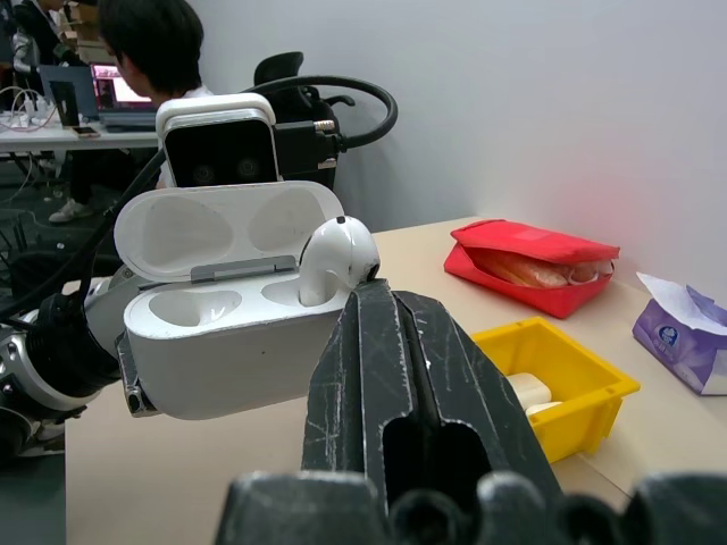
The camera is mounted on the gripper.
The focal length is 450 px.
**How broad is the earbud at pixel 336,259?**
1.5 centimeters

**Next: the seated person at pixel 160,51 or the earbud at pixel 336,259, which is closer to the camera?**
the earbud

